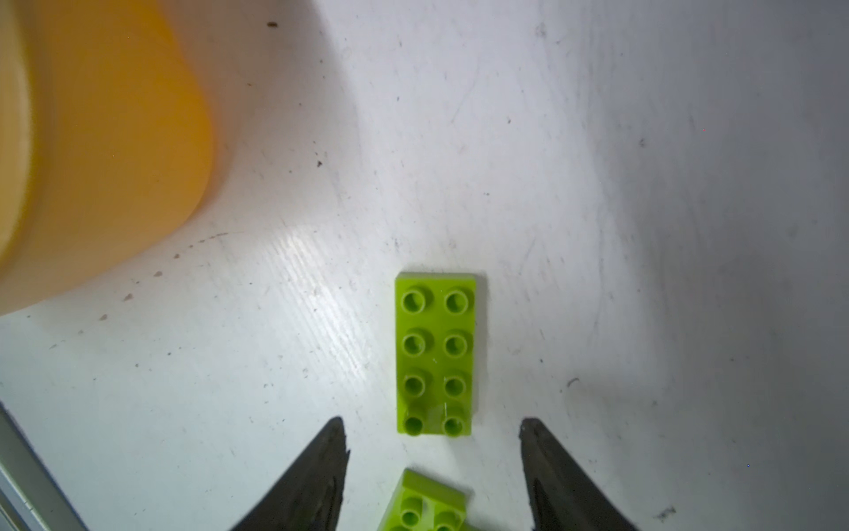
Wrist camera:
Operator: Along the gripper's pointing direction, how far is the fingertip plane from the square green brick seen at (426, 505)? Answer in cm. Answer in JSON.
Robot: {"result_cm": 1.2}
